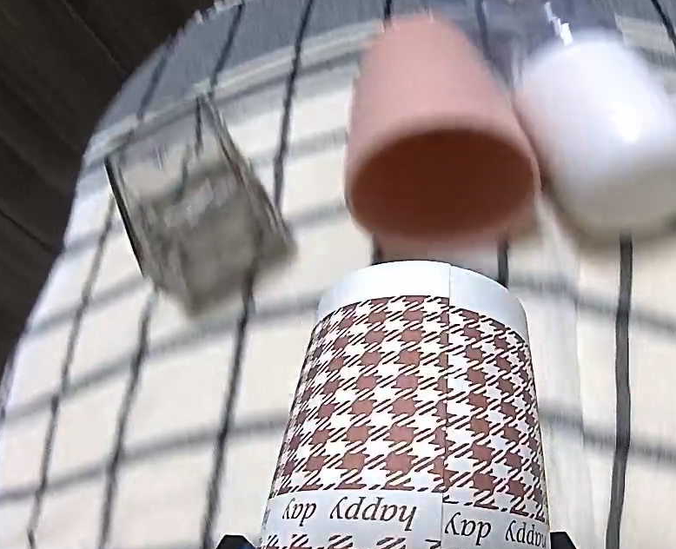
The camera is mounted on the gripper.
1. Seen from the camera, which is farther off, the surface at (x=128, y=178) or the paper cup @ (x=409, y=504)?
the surface at (x=128, y=178)
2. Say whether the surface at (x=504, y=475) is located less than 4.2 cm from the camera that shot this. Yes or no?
no
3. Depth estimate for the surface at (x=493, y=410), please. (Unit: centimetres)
9.3 cm
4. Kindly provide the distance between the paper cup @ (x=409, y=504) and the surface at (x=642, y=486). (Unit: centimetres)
12.7 cm
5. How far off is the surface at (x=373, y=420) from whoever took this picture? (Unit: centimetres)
9.0 cm
